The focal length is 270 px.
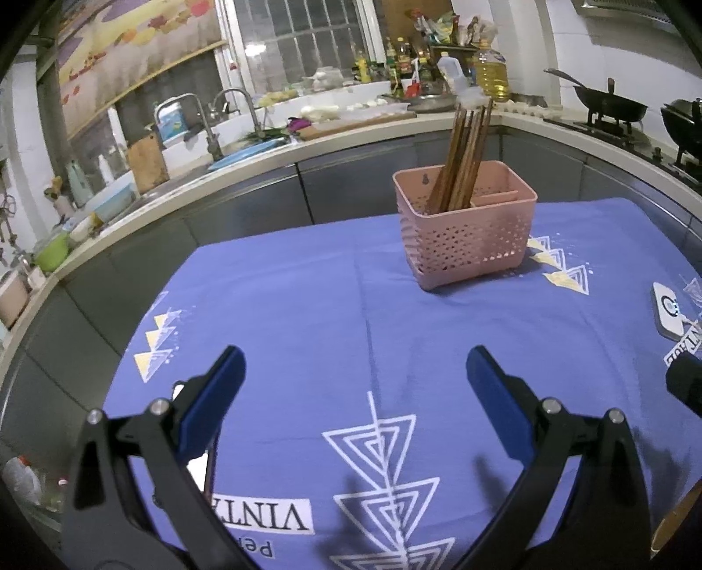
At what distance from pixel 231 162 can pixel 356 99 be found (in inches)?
26.98

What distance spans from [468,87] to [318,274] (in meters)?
1.085

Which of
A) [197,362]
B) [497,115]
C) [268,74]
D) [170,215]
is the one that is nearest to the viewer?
[197,362]

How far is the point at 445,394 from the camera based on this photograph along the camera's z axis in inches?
8.61

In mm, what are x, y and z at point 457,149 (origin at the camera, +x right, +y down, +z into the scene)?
(127, -159, 292)

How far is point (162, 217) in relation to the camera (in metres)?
0.650

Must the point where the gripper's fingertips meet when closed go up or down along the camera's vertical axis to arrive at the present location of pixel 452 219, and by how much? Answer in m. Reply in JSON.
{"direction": "up", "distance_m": 0.092}

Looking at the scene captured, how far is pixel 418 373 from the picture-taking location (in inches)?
9.46

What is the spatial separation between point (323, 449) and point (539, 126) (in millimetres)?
956

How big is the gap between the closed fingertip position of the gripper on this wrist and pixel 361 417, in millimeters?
125

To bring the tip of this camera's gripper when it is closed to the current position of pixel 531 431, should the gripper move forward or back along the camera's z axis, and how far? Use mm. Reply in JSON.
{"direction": "back", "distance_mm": 76}

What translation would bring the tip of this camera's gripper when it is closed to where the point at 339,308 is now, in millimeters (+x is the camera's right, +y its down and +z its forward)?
(-18, 2, 191)

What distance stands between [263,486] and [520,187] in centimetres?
42.9

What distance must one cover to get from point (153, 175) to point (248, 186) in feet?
2.318

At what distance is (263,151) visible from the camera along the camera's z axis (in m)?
0.724

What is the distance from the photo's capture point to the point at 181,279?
44.5cm

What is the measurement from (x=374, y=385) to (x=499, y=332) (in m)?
0.141

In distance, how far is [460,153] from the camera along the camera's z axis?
0.957 feet

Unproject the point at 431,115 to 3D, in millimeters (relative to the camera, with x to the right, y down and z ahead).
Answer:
(263, -551, 780)

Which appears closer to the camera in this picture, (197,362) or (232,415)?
(232,415)

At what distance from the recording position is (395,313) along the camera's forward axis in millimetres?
301

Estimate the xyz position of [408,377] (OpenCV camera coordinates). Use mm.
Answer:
(50, 94, 239)

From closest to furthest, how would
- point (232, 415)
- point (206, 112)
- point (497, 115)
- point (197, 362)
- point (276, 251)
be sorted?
1. point (232, 415)
2. point (197, 362)
3. point (276, 251)
4. point (497, 115)
5. point (206, 112)

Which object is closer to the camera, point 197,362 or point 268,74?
point 197,362

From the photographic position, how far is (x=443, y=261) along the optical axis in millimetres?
293

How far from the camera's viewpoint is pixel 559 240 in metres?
0.341

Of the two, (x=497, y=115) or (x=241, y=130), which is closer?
(x=497, y=115)
